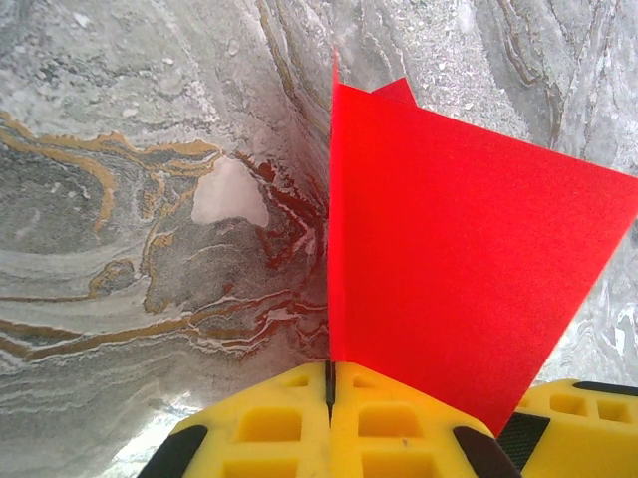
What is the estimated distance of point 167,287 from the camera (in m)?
0.09

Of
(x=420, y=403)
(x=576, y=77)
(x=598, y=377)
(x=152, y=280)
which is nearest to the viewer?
(x=420, y=403)

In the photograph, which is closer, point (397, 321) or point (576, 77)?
point (397, 321)

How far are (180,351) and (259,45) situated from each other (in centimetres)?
8.2

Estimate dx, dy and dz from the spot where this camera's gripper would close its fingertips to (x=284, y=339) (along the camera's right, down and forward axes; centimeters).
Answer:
(-1.3, -0.6, 2.2)

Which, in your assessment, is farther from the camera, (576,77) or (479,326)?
(576,77)

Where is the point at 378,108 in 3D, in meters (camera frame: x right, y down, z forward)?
(0.014, -0.033, 0.097)

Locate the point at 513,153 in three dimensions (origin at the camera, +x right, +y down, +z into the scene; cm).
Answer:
(4.5, -2.0, 9.1)

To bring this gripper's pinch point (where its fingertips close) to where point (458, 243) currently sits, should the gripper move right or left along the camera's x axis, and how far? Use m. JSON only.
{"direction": "right", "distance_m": 0.031}

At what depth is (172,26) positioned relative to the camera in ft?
0.29

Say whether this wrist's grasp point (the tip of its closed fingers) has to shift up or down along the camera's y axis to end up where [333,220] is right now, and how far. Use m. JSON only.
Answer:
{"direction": "up", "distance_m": 0.040}

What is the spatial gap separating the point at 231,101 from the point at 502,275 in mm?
80

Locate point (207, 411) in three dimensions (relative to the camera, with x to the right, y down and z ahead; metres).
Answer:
(-0.020, 0.030, 0.068)

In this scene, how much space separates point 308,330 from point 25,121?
86 mm

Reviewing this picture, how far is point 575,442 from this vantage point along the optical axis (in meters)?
0.11

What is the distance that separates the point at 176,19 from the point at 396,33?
77 millimetres

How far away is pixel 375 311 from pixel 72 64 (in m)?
0.09

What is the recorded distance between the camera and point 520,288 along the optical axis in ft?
0.31

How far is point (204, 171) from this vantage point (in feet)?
0.32

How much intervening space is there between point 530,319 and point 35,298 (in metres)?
0.11

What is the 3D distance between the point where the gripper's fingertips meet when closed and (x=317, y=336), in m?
0.03

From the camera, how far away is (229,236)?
4.02 inches

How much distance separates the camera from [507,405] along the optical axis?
0.10 m

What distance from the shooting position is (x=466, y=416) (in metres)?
0.07

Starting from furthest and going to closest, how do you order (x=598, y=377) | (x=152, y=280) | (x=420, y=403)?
1. (x=598, y=377)
2. (x=152, y=280)
3. (x=420, y=403)

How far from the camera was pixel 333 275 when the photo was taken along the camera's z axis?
0.10 m
